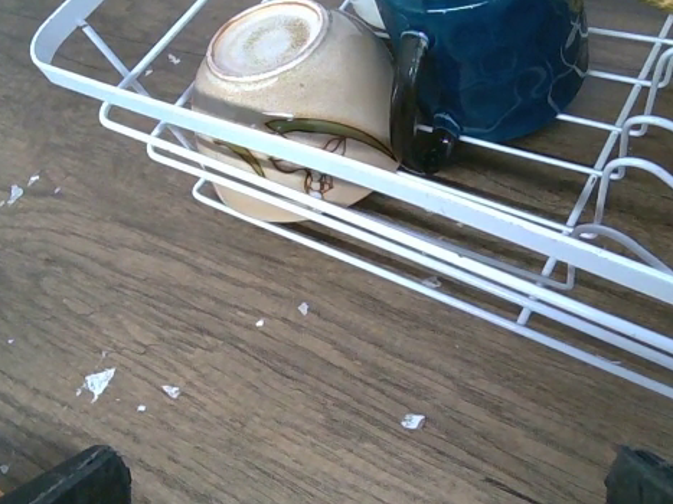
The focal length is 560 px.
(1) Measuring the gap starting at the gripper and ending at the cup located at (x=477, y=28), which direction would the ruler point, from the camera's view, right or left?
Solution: Right
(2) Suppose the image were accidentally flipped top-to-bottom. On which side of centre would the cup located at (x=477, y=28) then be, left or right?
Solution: Right
